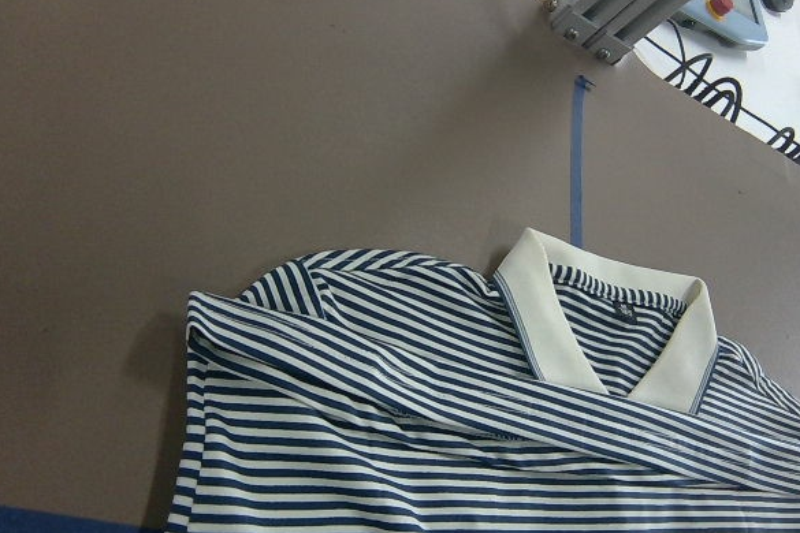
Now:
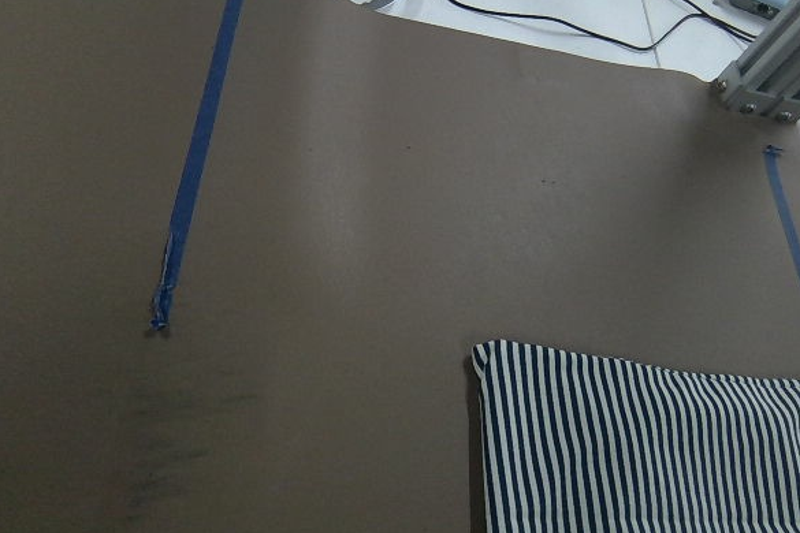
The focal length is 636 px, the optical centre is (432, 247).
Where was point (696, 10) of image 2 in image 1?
out of view
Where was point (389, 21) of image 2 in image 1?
out of view
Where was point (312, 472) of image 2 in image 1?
out of view
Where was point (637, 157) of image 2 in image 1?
[448, 39]
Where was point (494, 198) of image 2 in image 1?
[274, 20]
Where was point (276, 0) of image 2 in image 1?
out of view
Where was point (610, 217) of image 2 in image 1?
[399, 83]
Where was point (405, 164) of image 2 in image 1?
out of view
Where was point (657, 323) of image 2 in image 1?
[413, 194]
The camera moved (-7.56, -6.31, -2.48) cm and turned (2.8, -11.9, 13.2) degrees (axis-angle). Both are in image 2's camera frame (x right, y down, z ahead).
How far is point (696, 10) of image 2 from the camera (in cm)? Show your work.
Same point in image 1: out of view, so can't triangulate
Depth by eye ≈ 74.1 cm
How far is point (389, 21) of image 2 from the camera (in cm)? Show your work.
Same point in image 1: out of view, so can't triangulate
Depth by eye ≈ 44.8 cm
